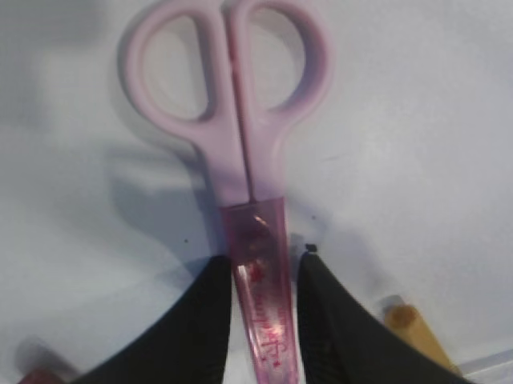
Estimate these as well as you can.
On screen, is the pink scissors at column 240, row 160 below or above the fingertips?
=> above
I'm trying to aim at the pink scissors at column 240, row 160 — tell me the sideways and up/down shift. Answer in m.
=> 0.007 meters to the left; 0.039 meters up
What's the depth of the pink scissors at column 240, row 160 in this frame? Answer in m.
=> roughly 0.107 meters
